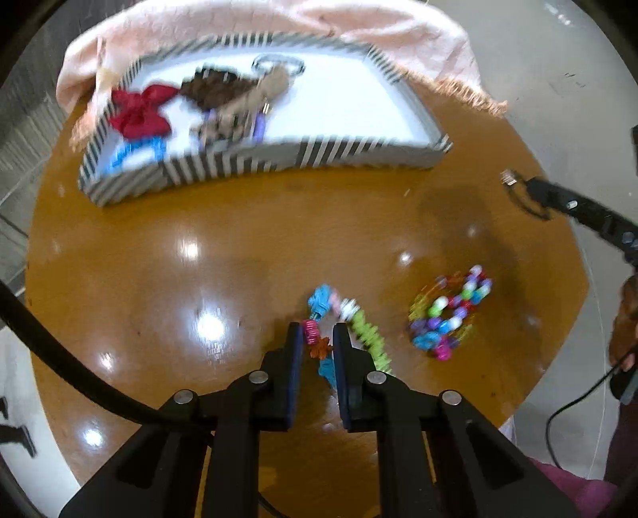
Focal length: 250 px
Along the optical axis, what's the offset from the point at column 350, row 467 to the point at column 245, row 175? Round it. Use a full sentence. The difference in camera distance, the point at column 245, row 175 minus the point at column 350, row 467, is 5 cm.
Along the optical axis, what's the offset from the point at column 237, row 272 to the point at column 290, row 64? Round it. Use a full sentence. The difference in camera distance, the point at column 290, row 64 minus the point at column 237, row 272, is 8 cm.
Along the optical axis, what's the offset from the point at column 388, row 318 to the point at column 350, row 171? Round it. Use a full sentence. The difference in camera distance, the point at column 350, row 171 minus the point at column 388, row 318, is 3 cm.
distance from the point at column 245, row 175 to the point at column 290, row 64? Round it. Use a full sentence. The point at column 245, row 175 and the point at column 290, row 64 are 20 cm apart.
Check whether the distance from the camera to the point at column 186, row 314 exceeds 30 cm. Return a boolean. false
what's the real distance the point at column 350, row 171 to the point at column 237, row 272
Round it. Use a full sentence. Taking depth into account, the point at column 350, row 171 and the point at column 237, row 272 are 13 cm apart.
What distance separates the point at column 388, row 318 from the point at column 350, row 467? Round it. Use a full sentence. The point at column 388, row 318 and the point at column 350, row 467 are 12 cm apart.
